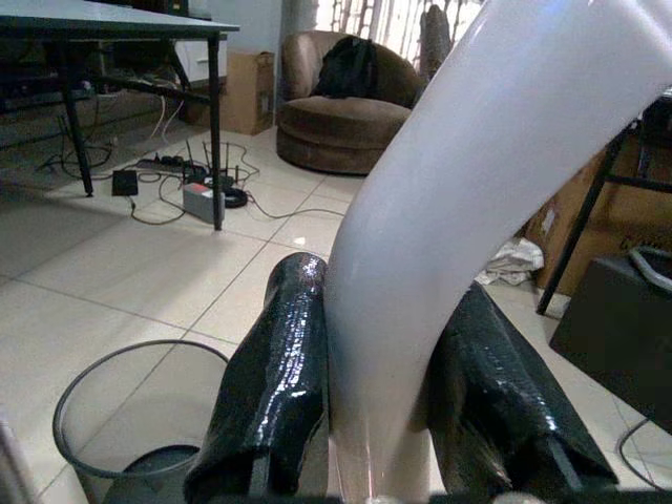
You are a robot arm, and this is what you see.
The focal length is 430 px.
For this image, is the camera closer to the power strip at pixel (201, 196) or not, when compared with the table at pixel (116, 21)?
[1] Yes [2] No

2

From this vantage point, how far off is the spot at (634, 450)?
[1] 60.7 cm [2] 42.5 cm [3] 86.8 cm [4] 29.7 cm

3

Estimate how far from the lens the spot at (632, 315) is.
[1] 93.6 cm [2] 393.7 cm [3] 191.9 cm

1

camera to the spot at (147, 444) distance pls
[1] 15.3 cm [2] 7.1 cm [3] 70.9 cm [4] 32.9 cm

3

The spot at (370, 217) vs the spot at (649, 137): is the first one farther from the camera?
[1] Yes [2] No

2

